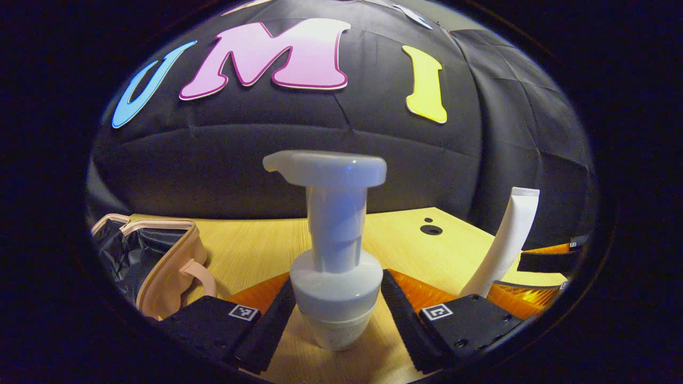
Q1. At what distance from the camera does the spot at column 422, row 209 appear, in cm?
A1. Estimated at 50 cm.

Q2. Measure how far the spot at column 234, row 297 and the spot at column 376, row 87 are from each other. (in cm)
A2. It's about 44 cm.

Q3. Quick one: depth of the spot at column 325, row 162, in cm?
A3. Approximately 6 cm.

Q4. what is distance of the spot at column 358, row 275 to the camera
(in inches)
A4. The camera is 3 in from the spot at column 358, row 275.

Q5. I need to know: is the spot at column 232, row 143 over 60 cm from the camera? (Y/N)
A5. N

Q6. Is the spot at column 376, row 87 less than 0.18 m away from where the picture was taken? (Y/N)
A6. N

